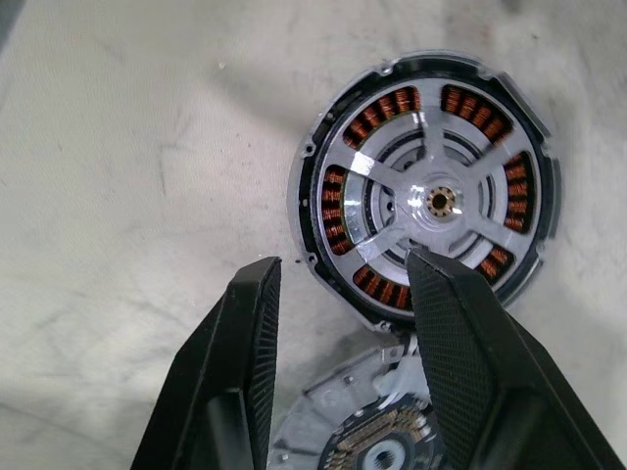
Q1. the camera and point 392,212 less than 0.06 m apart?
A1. No

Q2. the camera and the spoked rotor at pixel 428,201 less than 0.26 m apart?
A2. Yes

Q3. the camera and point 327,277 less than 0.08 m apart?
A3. No

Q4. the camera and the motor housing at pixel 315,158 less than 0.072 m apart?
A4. No

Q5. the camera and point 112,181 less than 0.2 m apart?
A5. Yes

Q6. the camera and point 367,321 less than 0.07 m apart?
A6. No

